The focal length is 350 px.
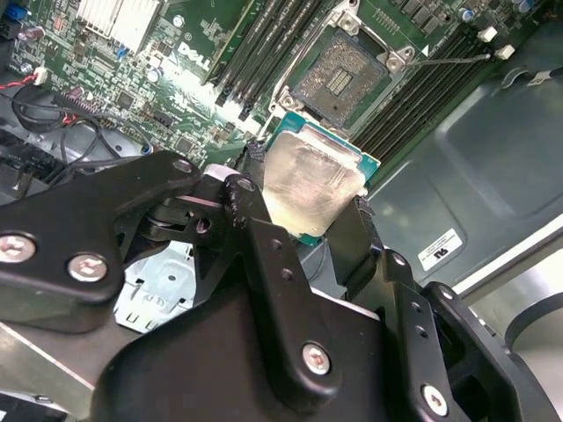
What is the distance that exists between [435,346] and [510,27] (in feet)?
0.871

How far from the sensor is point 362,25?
24.4 cm

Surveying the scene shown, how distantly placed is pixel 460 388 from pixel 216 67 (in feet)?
0.816

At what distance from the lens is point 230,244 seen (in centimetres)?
9.5

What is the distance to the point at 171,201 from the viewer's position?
99mm

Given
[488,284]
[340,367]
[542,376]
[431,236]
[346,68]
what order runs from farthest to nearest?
[542,376], [346,68], [431,236], [488,284], [340,367]

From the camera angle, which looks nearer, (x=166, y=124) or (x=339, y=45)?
(x=339, y=45)

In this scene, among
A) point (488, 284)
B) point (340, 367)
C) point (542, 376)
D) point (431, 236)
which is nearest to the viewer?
point (340, 367)

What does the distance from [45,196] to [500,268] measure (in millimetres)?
200

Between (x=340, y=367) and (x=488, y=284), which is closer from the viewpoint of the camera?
(x=340, y=367)

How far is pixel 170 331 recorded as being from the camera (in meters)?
0.061

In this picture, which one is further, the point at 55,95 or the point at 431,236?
the point at 55,95

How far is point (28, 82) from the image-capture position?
270mm

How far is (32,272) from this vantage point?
0.178 ft

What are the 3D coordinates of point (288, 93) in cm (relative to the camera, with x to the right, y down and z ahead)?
(0.6, -9.1, 27.3)

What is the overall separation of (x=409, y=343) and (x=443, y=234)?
0.171m

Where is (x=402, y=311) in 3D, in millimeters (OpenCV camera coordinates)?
(31, 26, 88)

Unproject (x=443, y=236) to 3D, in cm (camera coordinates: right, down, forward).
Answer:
(10.8, 1.8, 22.9)

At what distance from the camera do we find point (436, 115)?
285 millimetres

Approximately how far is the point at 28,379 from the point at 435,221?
0.239 metres

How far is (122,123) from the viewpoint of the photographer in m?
0.295

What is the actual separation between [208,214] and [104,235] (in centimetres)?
4.0

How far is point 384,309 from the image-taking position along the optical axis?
0.094m
